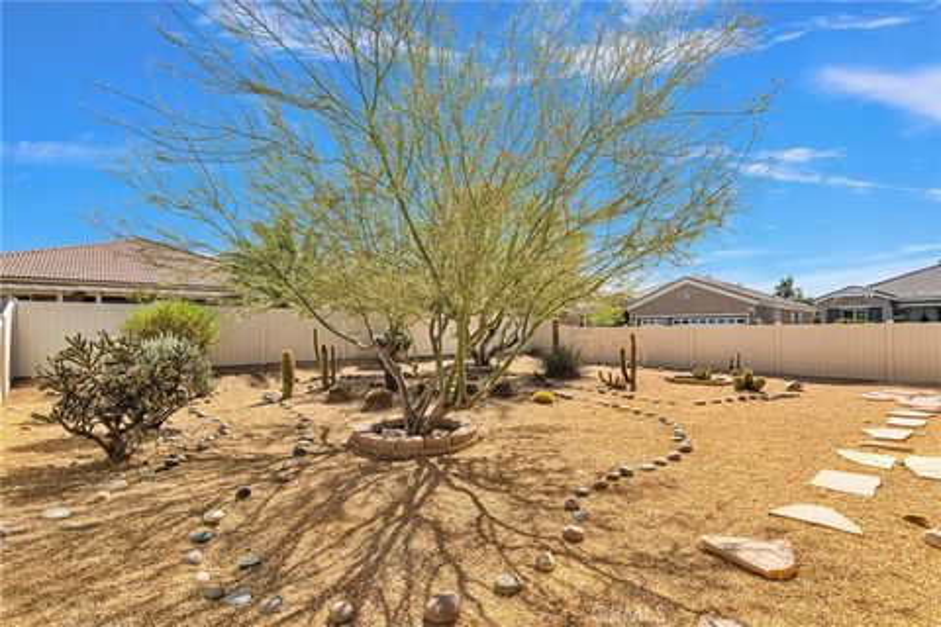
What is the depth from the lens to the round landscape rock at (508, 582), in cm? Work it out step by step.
Edge pixels: (493, 584), (523, 584)
True size across the line of sight ≈ 16.2 cm
Size in pixels = 523 - 493 = 30 px
Focal length ≈ 520 px
Depth = focal length × true size / size in pixels = 520 × 16.2 / 30 = 280.8 cm
